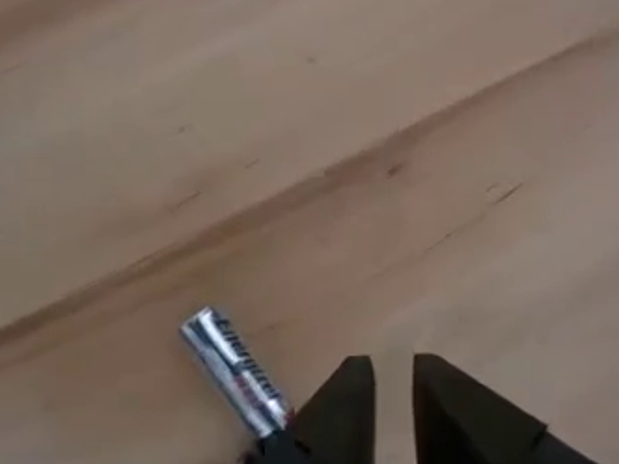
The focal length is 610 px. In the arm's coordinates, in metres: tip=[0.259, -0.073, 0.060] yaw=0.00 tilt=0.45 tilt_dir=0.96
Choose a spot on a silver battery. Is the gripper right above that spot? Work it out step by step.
Silver battery: pixel (235, 371)
Going straight down, the gripper lands at: (306, 350)
Error right in the picture ≈ -0.021 m
Error up in the picture ≈ -0.004 m
Picture right, in the arm's axes = (cos(yaw), sin(yaw)) = (cos(0.00), sin(0.00)) = (1.000, 0.000)
Picture up, in the arm's axes = (-sin(yaw), cos(yaw)) = (0.000, 1.000)
Move = error right · picture right + error up · picture up = -0.021 · (1.000, 0.000) + (-0.004) · (0.000, 1.000) = (-0.021, -0.004) m
New position = tip + move = (0.259, -0.073) + (-0.021, -0.004) = (0.238, -0.077) m
Length of the move = √((-0.021)² + (-0.004)²) = 0.021 m
Lined up (within 0.02 m)? 0.021 ≥ 0.02, so no
